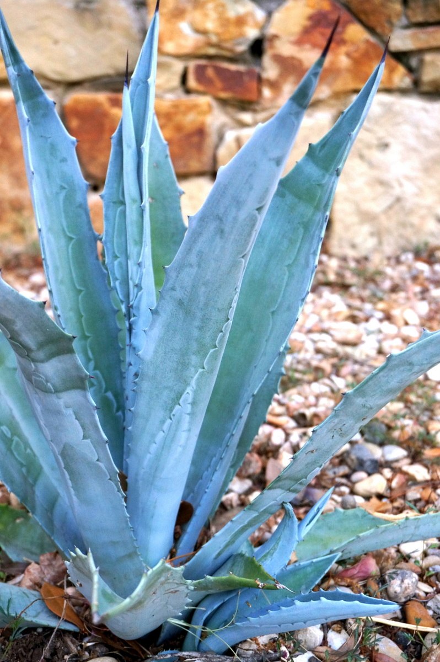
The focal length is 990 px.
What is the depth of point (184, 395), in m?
1.081
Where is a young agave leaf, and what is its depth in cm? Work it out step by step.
Position in the image: (196, 327)
Endpoints: (143, 559), (309, 79)
Apparent span = sqrt((309 - 143)**2 + (559 - 79)**2) = 508 px
Physical span ~ 54.3 cm
Distance from the camera = focal length * physical span / apparent span = 990 * 54.3 / 508 = 105.8 cm
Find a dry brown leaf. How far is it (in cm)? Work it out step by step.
Position in the image: (60, 604)
Endpoints: (42, 585), (85, 631)
Apparent span = sqrt((85 - 42)**2 + (631 - 585)**2) = 63 px
Physical span ~ 7.6 cm
Distance from the camera = focal length * physical span / apparent span = 990 * 7.6 / 63 = 119.4 cm
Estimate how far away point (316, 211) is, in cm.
117.7
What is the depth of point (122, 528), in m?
1.101
